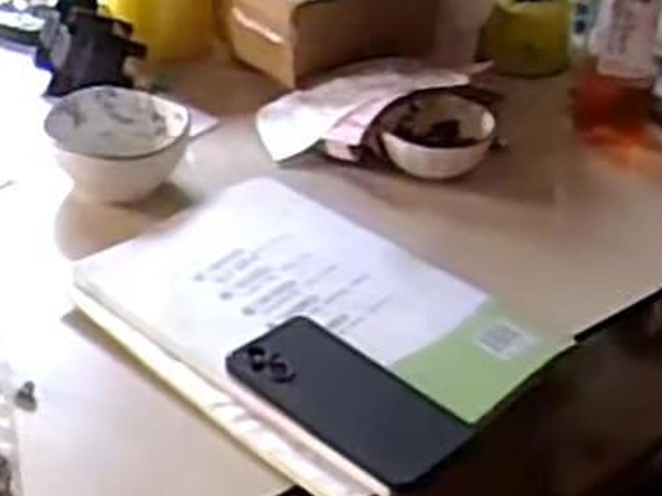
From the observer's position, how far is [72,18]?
1091mm

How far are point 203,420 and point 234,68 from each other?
0.486 meters

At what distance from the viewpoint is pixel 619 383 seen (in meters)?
1.369

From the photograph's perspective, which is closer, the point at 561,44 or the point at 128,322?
the point at 128,322

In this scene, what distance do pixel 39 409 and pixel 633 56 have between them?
1.856 ft

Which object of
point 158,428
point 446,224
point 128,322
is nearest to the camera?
point 158,428

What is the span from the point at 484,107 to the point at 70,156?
34.2cm

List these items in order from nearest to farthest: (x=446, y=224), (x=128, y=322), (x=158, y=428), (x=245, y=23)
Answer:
(x=158, y=428) < (x=128, y=322) < (x=446, y=224) < (x=245, y=23)

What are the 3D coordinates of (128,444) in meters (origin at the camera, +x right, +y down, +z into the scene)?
(-0.123, 0.120, 0.786)

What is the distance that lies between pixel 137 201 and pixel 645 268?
15.51 inches

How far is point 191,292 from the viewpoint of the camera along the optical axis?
900mm

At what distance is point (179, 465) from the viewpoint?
0.769 metres

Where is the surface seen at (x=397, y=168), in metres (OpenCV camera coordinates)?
(0.054, -0.065, 1.051)

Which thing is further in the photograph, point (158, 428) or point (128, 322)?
point (128, 322)

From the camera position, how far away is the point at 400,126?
3.597 ft

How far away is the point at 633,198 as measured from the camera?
103.3 centimetres

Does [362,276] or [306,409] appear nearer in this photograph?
[306,409]

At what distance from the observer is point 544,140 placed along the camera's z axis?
1101 mm

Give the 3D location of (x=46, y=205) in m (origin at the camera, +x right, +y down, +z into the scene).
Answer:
(-0.222, -0.033, 1.012)

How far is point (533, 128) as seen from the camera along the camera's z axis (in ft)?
3.662

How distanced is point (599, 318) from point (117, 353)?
33.5 cm

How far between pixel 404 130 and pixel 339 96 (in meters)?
0.062

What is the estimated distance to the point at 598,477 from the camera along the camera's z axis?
1.274 metres
